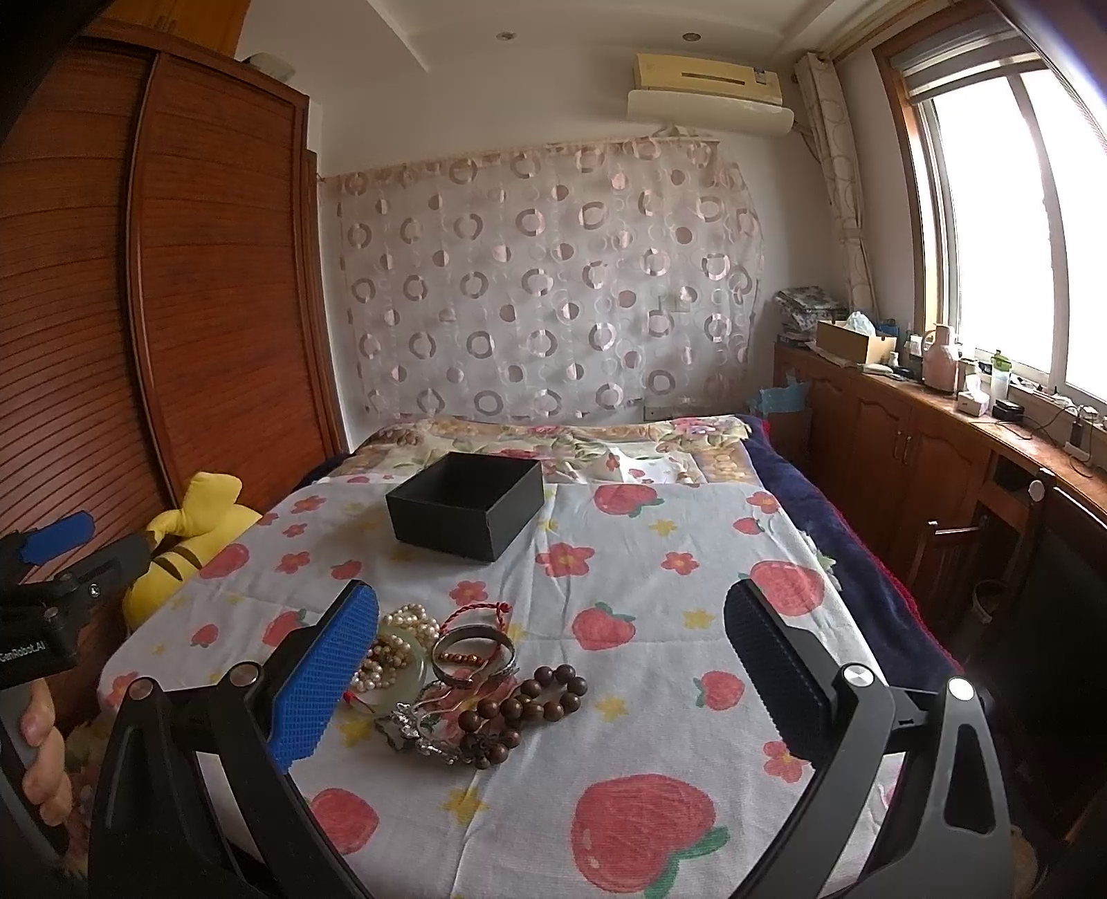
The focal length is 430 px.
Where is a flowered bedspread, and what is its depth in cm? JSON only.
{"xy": [659, 791], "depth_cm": 18.0}
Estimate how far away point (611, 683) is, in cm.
25.9
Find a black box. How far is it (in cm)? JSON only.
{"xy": [455, 488], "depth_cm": 52.1}
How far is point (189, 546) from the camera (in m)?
0.575
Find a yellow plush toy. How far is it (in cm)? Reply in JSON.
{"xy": [209, 519], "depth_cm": 61.6}
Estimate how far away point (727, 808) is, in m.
0.161
